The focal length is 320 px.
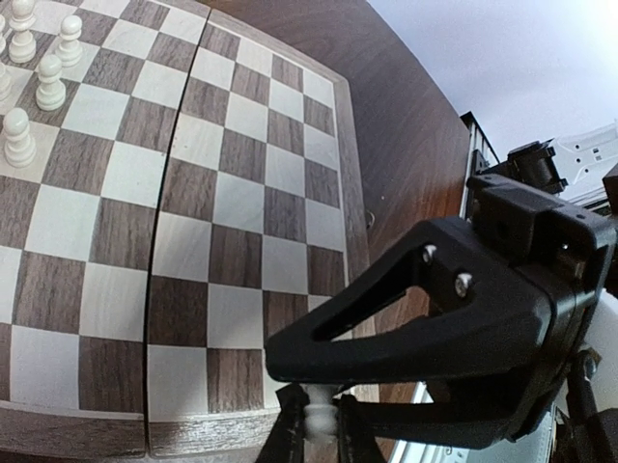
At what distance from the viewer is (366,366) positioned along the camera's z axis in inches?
3.26

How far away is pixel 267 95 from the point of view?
8.19 inches

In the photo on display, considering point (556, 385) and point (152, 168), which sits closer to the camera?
point (556, 385)

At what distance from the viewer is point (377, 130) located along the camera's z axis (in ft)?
1.092

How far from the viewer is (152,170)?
0.143m

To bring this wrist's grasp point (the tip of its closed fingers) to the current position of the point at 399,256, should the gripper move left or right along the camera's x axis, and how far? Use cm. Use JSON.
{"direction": "right", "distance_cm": 2.7}

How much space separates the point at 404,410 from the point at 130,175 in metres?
0.153

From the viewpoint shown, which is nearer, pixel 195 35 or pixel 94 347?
pixel 94 347

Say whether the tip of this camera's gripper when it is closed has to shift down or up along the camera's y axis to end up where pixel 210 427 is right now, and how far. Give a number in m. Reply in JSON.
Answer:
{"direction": "down", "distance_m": 0.031}

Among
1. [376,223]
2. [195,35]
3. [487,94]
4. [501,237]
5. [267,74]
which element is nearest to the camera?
[501,237]

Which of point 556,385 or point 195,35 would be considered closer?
point 556,385

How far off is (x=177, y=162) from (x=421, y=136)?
345 millimetres

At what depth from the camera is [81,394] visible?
9.5cm

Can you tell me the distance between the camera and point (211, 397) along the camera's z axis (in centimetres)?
13.0

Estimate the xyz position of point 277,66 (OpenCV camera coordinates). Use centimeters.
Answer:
(-3.1, -13.5, 22.5)

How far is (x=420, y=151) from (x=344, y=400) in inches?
14.25

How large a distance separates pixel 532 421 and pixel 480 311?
7.2 cm

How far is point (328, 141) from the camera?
0.235 m

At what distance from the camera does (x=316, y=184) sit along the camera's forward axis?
213 mm

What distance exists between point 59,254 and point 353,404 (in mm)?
126

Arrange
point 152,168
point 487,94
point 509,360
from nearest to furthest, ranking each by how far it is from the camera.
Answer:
point 509,360 < point 152,168 < point 487,94

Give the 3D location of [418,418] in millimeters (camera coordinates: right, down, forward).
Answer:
(33, 59, 94)

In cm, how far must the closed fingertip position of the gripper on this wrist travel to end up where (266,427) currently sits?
6.8

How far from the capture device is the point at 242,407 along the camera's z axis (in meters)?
0.138

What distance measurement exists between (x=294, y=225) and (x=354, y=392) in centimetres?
10.8

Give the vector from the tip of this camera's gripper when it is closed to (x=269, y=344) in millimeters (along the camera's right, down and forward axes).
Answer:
(-16, -21, 3)

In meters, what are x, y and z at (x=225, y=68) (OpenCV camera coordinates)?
(-0.062, -0.115, 0.190)
